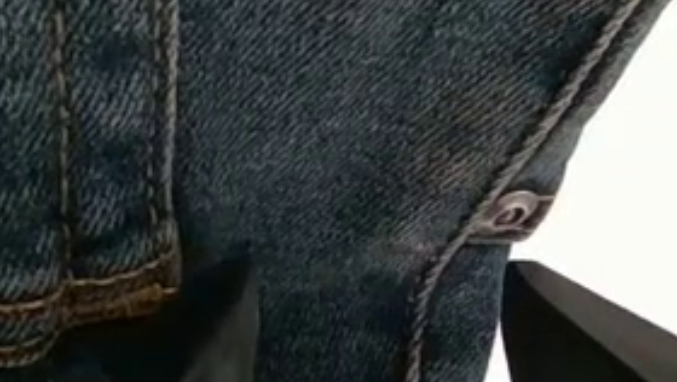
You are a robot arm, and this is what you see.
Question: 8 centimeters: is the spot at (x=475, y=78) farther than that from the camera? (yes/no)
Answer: Yes

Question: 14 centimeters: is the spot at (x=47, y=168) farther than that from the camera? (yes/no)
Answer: No

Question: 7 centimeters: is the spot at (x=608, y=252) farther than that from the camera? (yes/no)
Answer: Yes

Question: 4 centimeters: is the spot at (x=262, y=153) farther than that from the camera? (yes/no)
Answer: Yes

